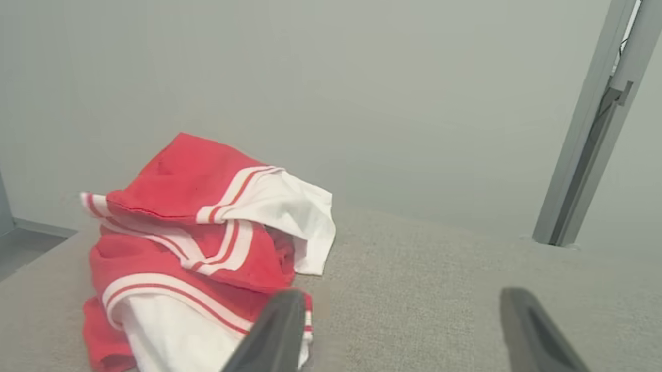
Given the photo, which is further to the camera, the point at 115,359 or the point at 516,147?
the point at 516,147

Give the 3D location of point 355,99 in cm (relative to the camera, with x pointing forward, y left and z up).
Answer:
(75.2, -3.8, 12.5)

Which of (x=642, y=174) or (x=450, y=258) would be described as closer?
(x=450, y=258)

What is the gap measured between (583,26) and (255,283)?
570mm

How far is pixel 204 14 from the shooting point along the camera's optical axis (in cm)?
76.6

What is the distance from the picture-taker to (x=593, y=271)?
42.0cm

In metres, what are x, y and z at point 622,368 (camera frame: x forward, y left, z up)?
(0.286, -0.191, -0.118)

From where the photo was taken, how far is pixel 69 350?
0.295m

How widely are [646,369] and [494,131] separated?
1.557ft

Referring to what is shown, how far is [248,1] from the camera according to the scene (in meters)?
0.743

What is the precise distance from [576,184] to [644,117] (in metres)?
0.133

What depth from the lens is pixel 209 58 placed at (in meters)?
0.790

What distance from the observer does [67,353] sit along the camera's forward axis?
29.3 cm

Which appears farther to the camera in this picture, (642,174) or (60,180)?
(60,180)

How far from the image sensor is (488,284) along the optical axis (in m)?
0.375

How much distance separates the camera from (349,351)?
0.293 m

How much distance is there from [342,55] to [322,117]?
95 millimetres

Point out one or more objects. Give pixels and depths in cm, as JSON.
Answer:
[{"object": "garment", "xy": [191, 277], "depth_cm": 29.3}]
